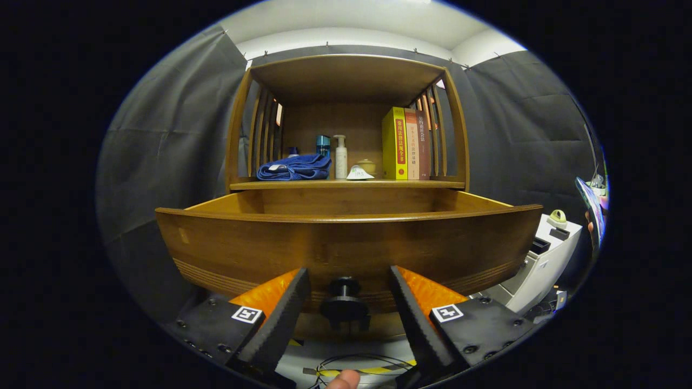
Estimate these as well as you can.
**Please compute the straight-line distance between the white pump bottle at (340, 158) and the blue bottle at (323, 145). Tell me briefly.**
It's about 9.9cm.

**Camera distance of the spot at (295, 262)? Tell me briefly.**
Looks like 14.7cm.

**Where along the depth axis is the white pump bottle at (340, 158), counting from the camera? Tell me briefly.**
Its depth is about 66.5cm.

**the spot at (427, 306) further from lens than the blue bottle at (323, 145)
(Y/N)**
N

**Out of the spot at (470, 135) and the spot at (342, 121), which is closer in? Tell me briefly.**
the spot at (342, 121)

